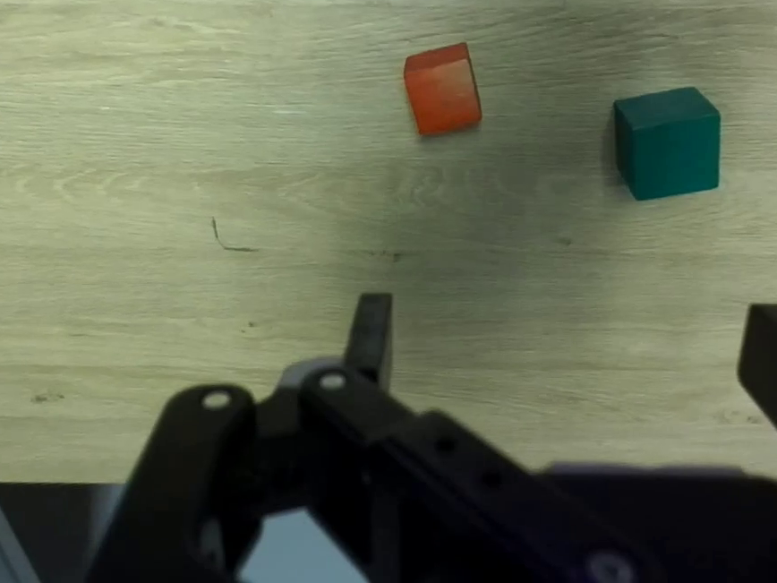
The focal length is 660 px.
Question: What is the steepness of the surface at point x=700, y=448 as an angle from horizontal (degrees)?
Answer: 0

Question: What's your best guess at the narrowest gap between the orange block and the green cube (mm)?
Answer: 80

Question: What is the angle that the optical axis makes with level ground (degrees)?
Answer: 55

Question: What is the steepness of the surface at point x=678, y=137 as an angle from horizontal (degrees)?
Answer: 6

